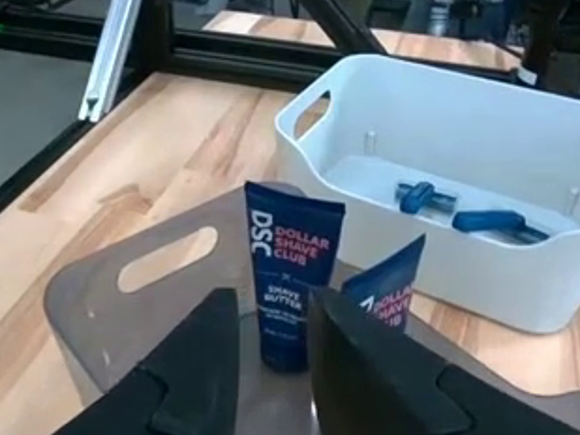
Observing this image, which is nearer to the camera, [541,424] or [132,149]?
[541,424]

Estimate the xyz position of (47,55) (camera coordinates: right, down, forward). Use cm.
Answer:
(-26.0, -17.4, 63.0)

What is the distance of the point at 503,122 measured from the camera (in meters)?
0.420

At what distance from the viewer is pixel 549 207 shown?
0.429 m

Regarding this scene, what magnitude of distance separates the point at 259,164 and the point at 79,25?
0.301 metres

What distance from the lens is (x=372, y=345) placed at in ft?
0.278

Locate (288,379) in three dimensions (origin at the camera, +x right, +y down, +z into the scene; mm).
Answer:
(-2, 82, 310)

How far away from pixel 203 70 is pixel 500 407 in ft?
1.819

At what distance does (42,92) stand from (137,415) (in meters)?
2.537

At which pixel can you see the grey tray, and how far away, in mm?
(115, 306), 275 mm

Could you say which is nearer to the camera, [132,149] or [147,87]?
[132,149]

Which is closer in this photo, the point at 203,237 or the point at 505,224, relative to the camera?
the point at 203,237

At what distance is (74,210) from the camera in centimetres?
41.4

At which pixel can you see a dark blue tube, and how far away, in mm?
(290, 267), 278 mm

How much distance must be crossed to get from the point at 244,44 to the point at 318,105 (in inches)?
6.23

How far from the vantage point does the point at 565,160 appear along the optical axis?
0.410 meters

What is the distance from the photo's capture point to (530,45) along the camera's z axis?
0.512m

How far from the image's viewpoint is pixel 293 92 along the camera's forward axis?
0.574 m

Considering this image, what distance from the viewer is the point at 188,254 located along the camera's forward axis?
30.7cm
